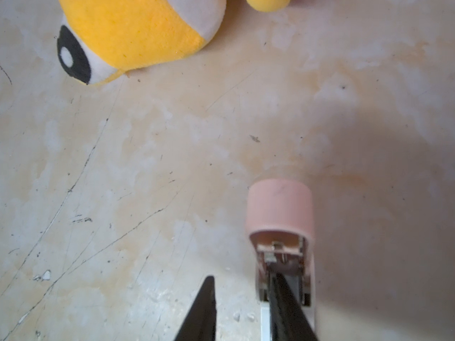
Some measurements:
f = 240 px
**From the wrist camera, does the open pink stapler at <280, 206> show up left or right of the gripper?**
right

